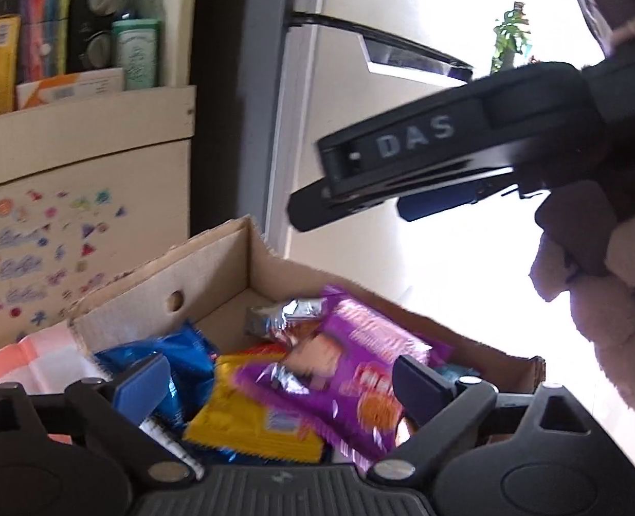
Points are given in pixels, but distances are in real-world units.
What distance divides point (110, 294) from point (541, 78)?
265 millimetres

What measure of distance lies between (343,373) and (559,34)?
13.538 feet

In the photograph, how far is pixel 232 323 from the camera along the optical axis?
337mm

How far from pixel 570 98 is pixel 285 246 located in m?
0.377

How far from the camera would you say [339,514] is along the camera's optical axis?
49 mm

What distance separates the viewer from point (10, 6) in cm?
21.1

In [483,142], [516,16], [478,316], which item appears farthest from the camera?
[516,16]

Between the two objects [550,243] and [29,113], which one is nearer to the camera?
[550,243]

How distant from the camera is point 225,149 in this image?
18.33 inches

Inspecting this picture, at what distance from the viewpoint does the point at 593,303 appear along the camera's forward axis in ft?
0.359

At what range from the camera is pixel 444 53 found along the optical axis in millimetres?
535

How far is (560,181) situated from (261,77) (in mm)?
361

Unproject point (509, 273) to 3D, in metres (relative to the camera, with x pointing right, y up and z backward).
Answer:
(0.631, -0.048, -1.142)

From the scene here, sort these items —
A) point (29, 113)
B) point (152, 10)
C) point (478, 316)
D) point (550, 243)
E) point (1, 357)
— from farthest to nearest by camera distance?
point (478, 316), point (152, 10), point (1, 357), point (29, 113), point (550, 243)

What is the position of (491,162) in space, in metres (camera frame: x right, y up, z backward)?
(0.052, 0.028, -0.102)

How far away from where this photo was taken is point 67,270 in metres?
0.317

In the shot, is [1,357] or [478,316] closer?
[1,357]

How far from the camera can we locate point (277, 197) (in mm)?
427

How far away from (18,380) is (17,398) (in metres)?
0.262

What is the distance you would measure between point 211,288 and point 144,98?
19.3 centimetres

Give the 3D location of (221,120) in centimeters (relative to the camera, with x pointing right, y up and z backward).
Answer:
(-11.8, 17.4, -45.0)

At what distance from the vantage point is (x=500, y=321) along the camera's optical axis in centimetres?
91.9

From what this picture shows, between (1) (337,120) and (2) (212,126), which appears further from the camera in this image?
(2) (212,126)
